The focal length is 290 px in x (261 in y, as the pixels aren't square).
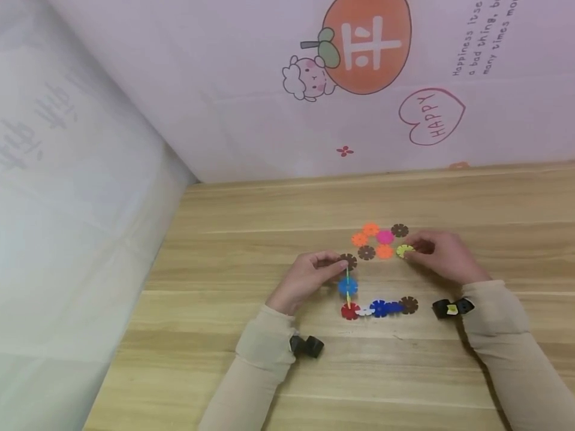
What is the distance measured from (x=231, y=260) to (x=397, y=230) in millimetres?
336

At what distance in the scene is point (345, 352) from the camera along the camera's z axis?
17.19 inches

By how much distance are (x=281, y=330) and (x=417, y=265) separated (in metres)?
0.257

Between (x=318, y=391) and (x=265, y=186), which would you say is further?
(x=265, y=186)

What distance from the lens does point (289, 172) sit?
2.194 feet

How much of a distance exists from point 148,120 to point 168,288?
1.201 ft

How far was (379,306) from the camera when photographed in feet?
1.483

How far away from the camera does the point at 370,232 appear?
1.802ft

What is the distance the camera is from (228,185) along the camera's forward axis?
0.727 meters

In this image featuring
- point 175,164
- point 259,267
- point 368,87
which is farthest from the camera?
point 175,164

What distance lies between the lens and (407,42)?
383 mm

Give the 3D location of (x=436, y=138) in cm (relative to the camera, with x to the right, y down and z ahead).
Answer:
(28.9, -16.7, 52.6)

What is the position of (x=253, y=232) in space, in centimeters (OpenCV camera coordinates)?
(-7.1, 3.9, 61.5)

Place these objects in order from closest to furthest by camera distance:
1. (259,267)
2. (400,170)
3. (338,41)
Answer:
1. (338,41)
2. (259,267)
3. (400,170)

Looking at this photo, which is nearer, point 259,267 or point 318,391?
point 318,391

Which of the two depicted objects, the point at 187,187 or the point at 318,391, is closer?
the point at 318,391

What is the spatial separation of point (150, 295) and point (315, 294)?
1.039 ft

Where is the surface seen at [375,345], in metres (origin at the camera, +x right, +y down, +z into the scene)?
(0.136, 0.225, 0.431)

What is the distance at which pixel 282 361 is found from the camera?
39.1 cm

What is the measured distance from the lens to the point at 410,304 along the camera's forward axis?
44.1cm

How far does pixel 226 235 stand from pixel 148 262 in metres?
0.168

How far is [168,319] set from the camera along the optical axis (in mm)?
536

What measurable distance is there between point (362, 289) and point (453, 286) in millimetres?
150
